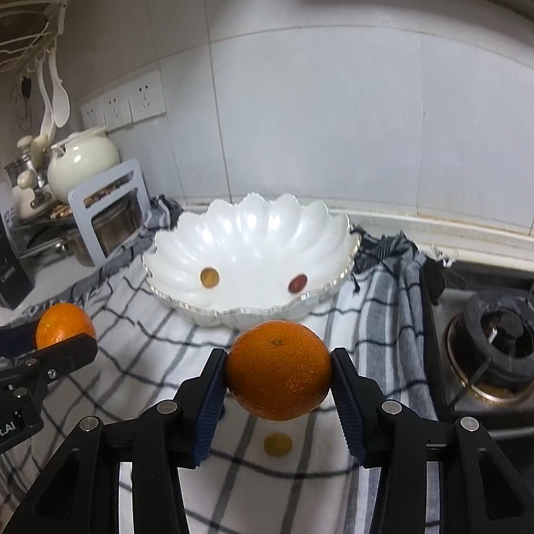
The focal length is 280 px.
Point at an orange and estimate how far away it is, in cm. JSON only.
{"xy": [278, 367], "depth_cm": 10.2}
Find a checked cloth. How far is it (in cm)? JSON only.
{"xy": [310, 500], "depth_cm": 16.3}
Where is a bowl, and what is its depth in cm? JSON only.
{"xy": [258, 244], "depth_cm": 44.4}
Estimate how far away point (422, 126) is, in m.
0.330
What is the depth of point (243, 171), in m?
0.462
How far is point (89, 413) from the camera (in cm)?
22.3
